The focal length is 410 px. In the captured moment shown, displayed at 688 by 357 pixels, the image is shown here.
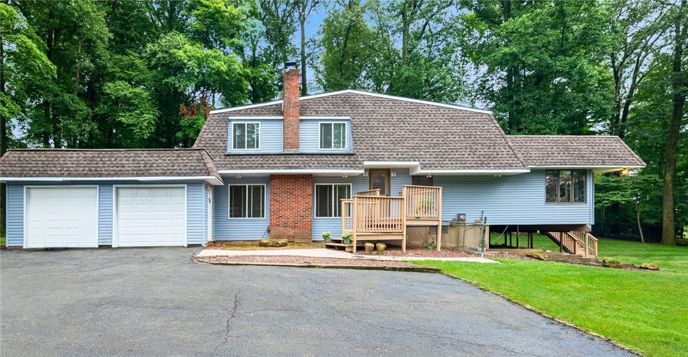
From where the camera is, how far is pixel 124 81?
23859 millimetres

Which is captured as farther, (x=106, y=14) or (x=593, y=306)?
(x=106, y=14)

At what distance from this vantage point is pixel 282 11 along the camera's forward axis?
106 feet

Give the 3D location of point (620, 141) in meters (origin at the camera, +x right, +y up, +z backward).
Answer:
(11.54, 1.53, -17.28)

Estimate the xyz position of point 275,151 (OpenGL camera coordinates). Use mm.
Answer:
(-2713, 1043, -16266)

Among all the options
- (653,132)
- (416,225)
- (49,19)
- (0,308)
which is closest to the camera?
(0,308)

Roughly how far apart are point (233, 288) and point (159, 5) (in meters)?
27.2

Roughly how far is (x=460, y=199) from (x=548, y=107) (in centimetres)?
1327

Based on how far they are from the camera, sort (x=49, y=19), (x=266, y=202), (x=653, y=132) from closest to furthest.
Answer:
(x=266, y=202)
(x=49, y=19)
(x=653, y=132)

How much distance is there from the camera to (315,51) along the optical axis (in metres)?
32.7

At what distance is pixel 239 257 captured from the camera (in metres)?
10.7

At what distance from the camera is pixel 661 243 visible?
24.5 metres

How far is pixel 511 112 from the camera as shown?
27297mm

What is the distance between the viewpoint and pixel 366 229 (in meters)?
12.8

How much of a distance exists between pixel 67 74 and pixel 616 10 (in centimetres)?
3302

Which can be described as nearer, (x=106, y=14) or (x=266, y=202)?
(x=266, y=202)

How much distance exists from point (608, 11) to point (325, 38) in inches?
738

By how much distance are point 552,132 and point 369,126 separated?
13840 millimetres

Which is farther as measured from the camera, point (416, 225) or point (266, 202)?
point (266, 202)

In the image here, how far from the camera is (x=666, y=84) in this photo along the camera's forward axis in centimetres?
2417

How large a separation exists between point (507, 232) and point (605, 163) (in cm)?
502

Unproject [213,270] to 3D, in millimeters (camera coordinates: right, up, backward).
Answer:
(-2823, -1989, -8953)

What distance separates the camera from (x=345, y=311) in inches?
239
